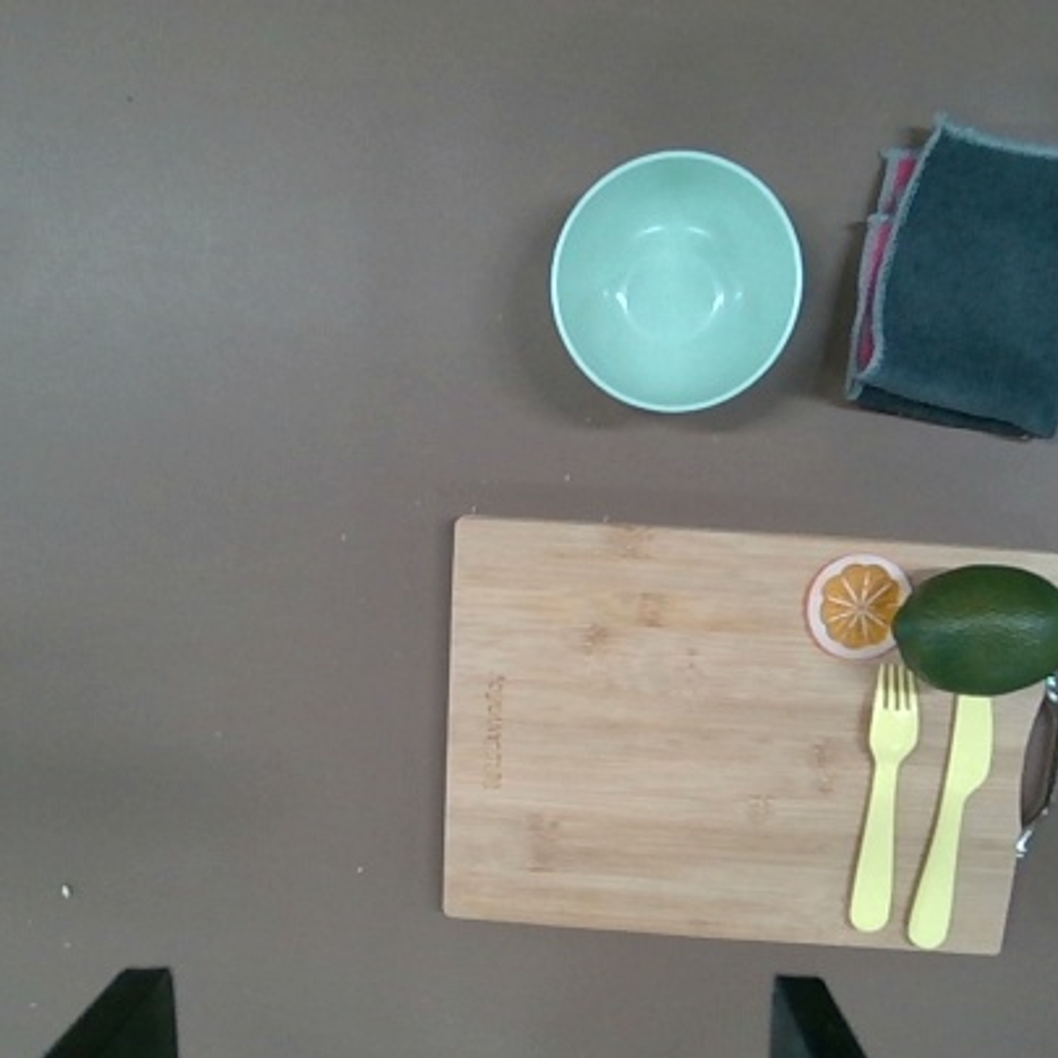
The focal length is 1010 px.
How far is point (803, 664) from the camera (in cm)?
55.7
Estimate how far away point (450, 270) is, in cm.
53.8
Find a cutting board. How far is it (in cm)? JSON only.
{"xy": [657, 756], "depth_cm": 57.4}
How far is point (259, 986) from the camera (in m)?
0.635
